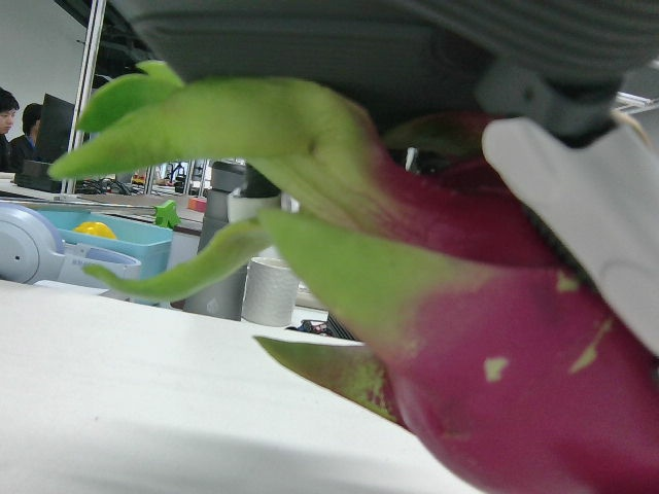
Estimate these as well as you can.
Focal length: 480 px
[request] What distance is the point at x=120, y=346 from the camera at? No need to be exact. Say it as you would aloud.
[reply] thirteen inches
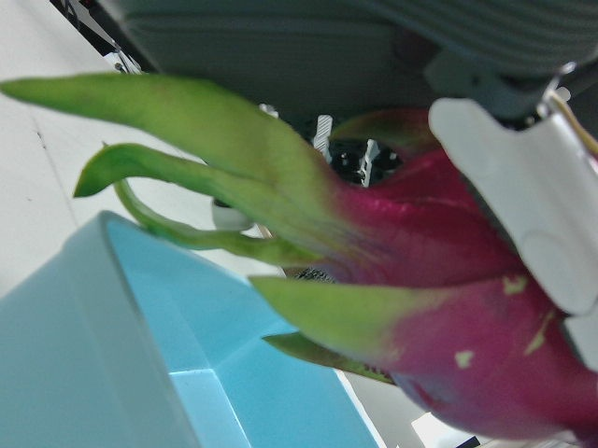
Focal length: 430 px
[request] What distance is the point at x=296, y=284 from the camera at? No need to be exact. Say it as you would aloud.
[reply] four inches
